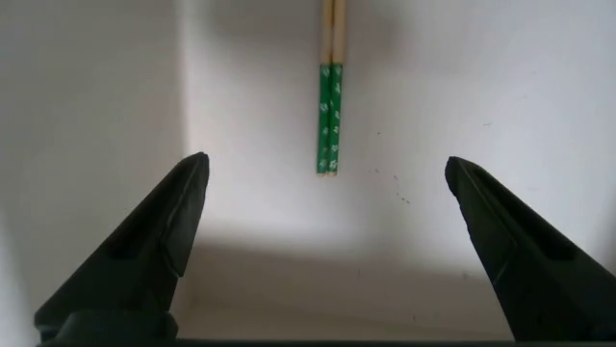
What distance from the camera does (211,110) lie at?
0.205m

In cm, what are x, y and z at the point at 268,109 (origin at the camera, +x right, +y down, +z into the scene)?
(-2.5, -4.0, 20.2)

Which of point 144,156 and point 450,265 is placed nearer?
point 144,156

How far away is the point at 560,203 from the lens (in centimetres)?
21.1

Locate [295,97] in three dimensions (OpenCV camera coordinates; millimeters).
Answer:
(-7, -46, 197)

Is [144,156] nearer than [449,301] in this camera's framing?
Yes

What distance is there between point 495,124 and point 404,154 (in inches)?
2.21

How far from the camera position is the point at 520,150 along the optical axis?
7.83 inches

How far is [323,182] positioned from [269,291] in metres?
0.111

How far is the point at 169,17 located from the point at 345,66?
10.2 centimetres

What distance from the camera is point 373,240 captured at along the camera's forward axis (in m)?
0.236

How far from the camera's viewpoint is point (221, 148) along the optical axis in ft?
0.707

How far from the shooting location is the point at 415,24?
0.174 metres

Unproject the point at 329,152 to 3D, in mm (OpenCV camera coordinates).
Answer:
(15, -13, 208)

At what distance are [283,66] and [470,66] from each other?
10.8 centimetres

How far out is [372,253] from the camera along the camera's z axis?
241 mm

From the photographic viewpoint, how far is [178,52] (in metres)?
0.188

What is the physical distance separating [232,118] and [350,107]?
76 mm

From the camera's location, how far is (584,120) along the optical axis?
18.8cm

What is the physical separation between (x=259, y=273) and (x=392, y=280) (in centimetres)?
10.6

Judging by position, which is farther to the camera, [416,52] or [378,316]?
[378,316]
